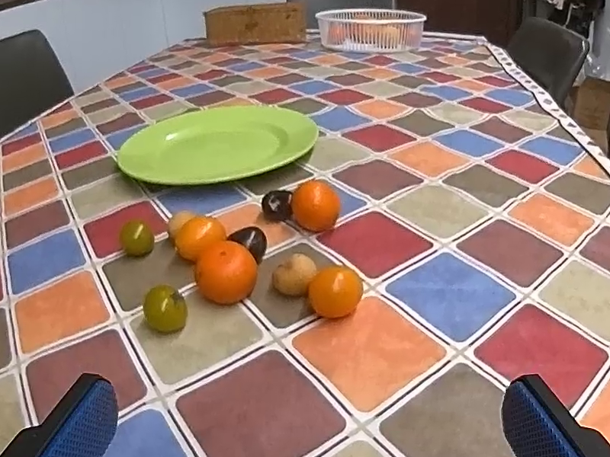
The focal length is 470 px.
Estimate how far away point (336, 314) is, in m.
0.278
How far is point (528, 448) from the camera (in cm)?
9.1
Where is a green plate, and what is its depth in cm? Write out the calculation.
Pixel: (212, 143)
Edges: (118, 157), (317, 132)
Size in the image = √((317 − 118)² + (157 − 132)²) = 201 px
Physical size ≈ 21.8 cm
Distance from the camera = focal length × physical size / size in the image = 470 × 21.8 / 201 = 51.0 cm
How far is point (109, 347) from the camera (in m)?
0.267
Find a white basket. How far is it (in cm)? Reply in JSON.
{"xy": [351, 30], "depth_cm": 97.3}
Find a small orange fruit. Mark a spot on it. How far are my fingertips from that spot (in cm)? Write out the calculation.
Where the fingertips would meet: pixel (314, 366), depth ≈ 12.9 cm
Small orange fruit: pixel (335, 291), depth ≈ 27.5 cm
Forward = object depth − fingertip depth = 27.5 − 12.9 = 14.6 cm
Right of the fingertips ≈ 1.3 cm
Down from the fingertips ≈ -0.5 cm
Distance = √(forward² + right² + down²) = √(14.6² + 1.3² + (-0.5)²) = 14.7 cm
